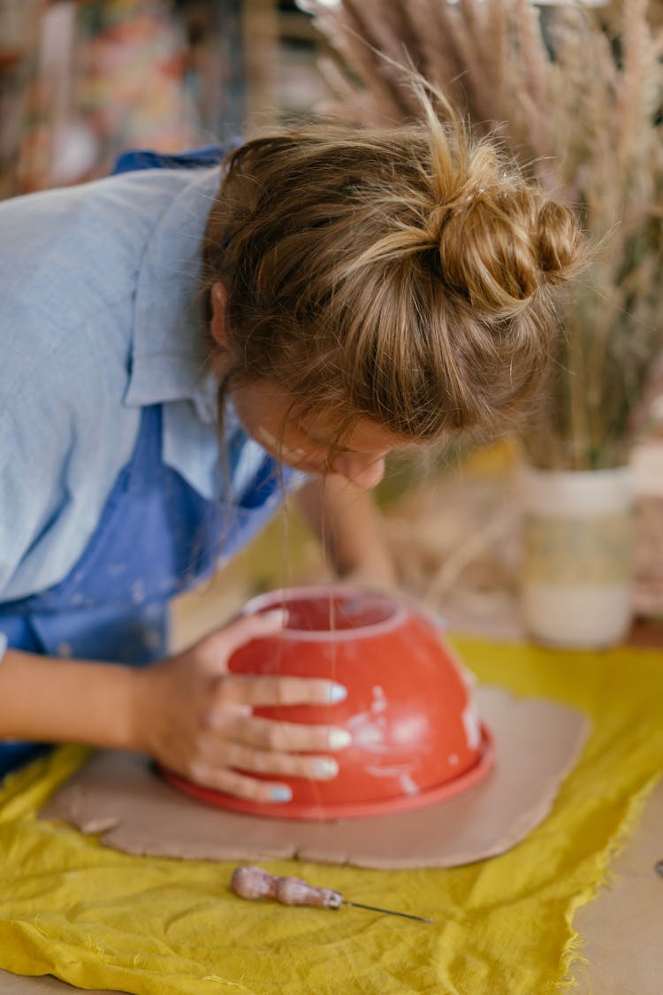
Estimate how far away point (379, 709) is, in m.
0.850
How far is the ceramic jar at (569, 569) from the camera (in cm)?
114.6
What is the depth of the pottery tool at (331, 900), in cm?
70.3
